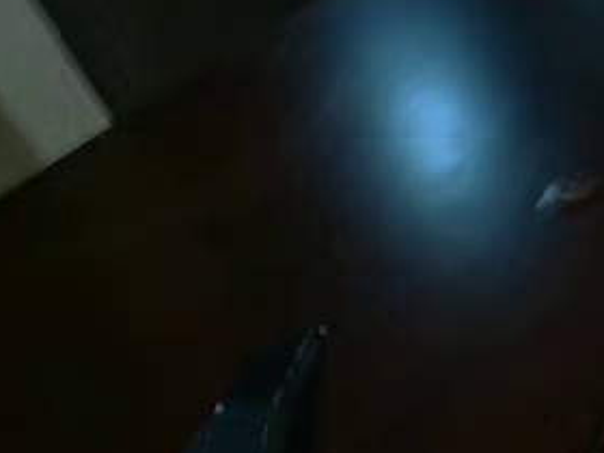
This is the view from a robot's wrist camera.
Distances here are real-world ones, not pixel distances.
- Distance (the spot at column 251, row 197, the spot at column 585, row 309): 190 mm.
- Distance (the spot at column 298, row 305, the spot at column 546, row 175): 128 mm.
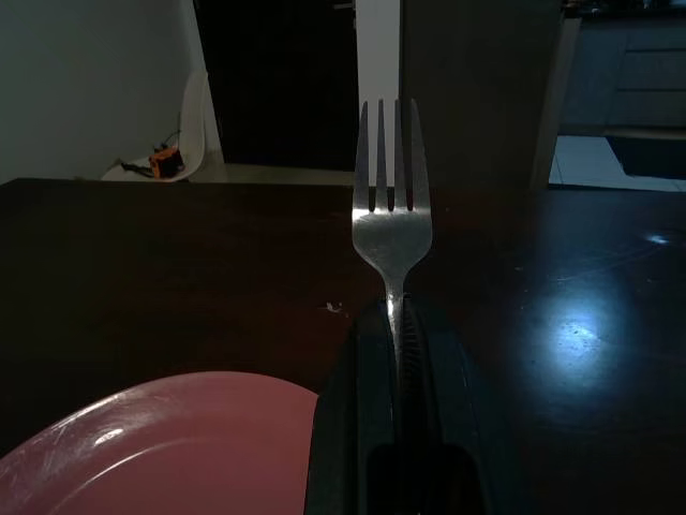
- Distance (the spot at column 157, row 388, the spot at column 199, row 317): 103 mm.
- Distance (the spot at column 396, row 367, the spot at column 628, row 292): 325 mm.
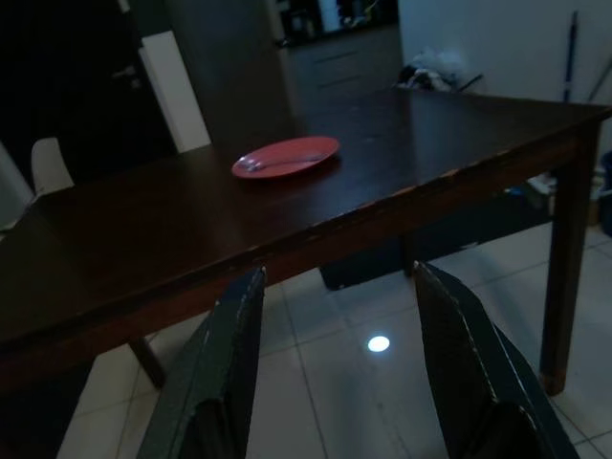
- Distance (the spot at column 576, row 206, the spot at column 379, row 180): 369 mm.
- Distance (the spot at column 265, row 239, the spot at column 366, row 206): 131 mm.
